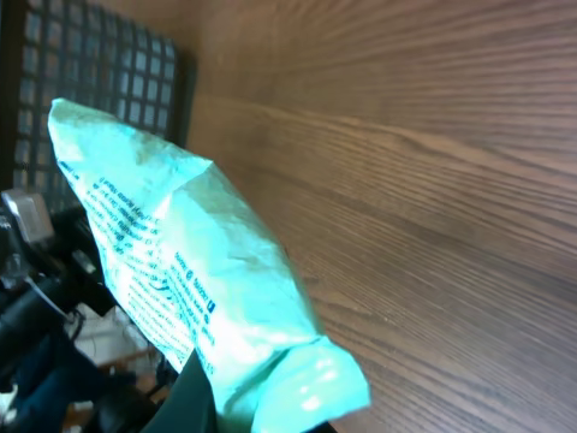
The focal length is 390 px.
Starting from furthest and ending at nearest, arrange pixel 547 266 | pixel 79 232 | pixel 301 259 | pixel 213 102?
pixel 213 102 > pixel 301 259 > pixel 79 232 > pixel 547 266

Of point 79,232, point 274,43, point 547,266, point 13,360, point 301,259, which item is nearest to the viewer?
point 547,266

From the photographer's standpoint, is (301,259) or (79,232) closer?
(79,232)

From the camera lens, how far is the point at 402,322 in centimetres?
34.2

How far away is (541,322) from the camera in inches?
10.77

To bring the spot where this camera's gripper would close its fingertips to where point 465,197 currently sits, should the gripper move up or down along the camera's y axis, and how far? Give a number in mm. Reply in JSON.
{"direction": "up", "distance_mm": 49}

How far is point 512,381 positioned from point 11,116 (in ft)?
1.810

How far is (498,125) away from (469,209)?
6.3 centimetres

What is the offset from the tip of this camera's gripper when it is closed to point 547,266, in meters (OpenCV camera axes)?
(0.178, -0.002, 0.178)

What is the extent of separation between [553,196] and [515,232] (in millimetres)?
32

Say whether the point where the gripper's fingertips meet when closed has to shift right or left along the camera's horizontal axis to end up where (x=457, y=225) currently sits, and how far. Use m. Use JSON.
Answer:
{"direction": "right", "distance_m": 0.139}

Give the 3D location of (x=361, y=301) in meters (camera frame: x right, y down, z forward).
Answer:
(0.067, 0.079, 0.372)

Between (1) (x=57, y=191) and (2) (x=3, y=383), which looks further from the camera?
(1) (x=57, y=191)

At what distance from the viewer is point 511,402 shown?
283mm

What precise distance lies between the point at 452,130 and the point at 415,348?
0.178 meters

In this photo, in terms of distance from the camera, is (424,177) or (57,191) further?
(57,191)

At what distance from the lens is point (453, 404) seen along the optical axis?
0.065m

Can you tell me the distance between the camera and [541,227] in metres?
0.275

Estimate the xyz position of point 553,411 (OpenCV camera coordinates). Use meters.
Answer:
(0.168, 0.125, 0.267)

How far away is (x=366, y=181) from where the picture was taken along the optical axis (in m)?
0.373

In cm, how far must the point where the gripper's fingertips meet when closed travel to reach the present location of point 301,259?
33.5

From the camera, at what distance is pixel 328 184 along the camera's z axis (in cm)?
40.5

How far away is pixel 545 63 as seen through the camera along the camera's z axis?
0.277 m

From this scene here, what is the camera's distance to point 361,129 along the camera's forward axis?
0.379 m

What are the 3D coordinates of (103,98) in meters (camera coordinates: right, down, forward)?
(-0.246, -0.158, 0.495)

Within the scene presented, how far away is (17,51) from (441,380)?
54.3cm

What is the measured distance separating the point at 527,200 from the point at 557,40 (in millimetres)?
106
